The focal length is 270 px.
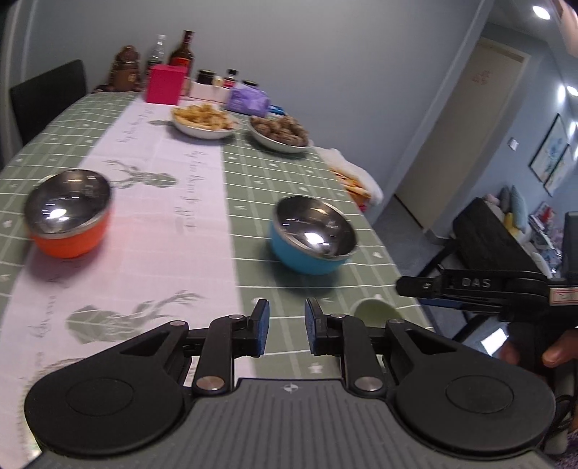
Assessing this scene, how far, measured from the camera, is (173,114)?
0.578 meters

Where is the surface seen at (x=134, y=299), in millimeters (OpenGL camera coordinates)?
(-176, -66, -264)

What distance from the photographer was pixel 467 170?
6.677 ft

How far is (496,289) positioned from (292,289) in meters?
0.265

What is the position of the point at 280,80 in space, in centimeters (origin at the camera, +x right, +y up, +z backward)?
(-4.0, 69.2, -101.1)

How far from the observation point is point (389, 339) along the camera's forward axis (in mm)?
89

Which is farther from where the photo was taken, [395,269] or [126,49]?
[126,49]

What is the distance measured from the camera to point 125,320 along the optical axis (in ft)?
0.790

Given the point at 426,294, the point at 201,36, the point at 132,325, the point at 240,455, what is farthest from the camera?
the point at 201,36

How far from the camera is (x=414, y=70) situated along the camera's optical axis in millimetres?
1094

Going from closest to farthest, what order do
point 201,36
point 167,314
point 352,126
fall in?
point 167,314
point 201,36
point 352,126

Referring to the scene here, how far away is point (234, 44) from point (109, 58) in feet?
1.691

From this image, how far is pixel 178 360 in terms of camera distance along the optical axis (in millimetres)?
77

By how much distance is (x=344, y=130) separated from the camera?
127.4 cm

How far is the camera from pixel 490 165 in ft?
6.291

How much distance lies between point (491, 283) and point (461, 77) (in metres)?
3.048

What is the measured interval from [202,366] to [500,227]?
39.46 inches

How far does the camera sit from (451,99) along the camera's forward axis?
2.167 metres

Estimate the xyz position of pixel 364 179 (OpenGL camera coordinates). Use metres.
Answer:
(0.331, 0.275, -1.149)

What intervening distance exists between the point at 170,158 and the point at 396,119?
1.256m

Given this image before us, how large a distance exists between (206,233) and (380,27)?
1235mm

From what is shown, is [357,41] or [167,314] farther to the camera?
[357,41]

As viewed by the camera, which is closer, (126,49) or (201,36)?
(126,49)
